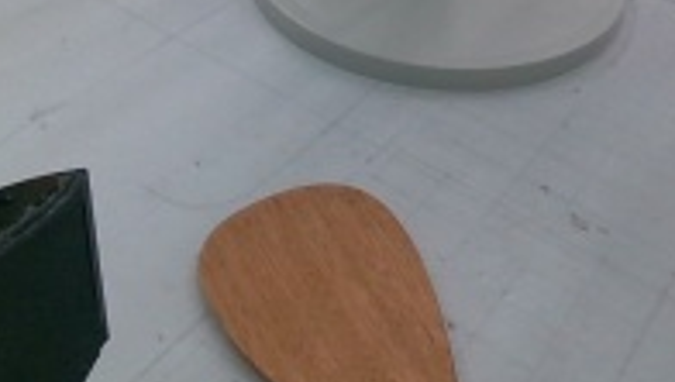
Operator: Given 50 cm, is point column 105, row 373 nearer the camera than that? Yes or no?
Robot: yes
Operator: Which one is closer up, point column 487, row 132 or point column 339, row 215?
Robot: point column 339, row 215
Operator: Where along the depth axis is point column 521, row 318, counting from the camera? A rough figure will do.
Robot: about 26 cm
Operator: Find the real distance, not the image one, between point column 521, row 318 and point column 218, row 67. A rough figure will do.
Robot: about 18 cm
